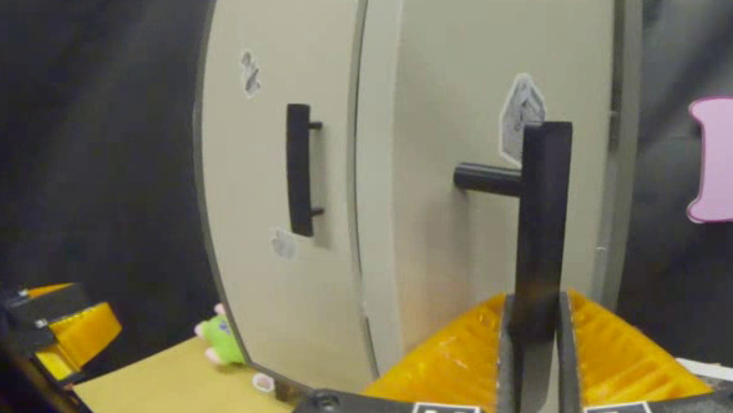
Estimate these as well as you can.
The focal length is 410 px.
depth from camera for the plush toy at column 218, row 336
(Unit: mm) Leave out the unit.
813
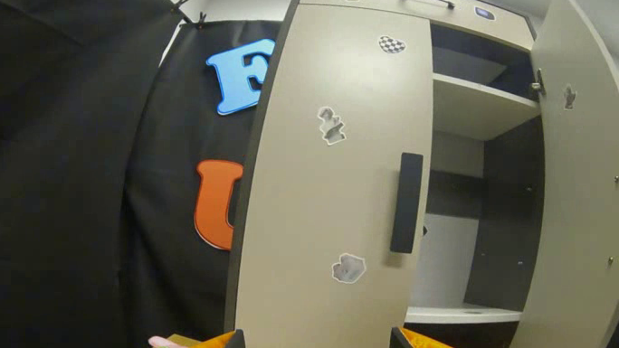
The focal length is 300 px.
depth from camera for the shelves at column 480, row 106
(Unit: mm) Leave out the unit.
483
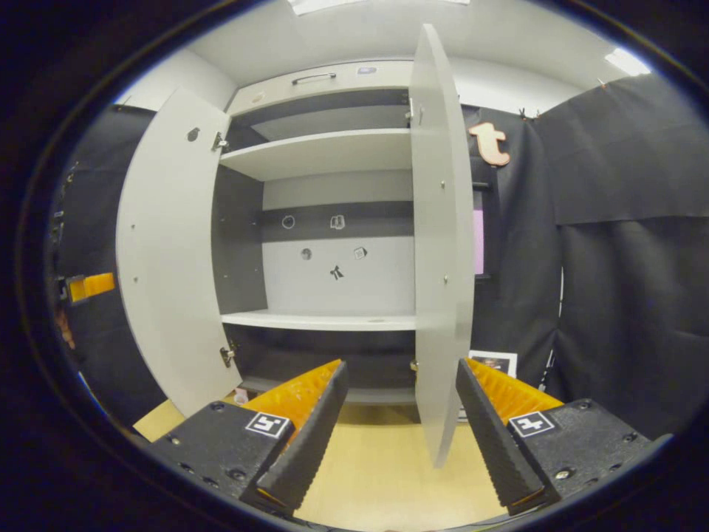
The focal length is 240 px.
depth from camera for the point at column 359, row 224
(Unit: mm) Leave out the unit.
712
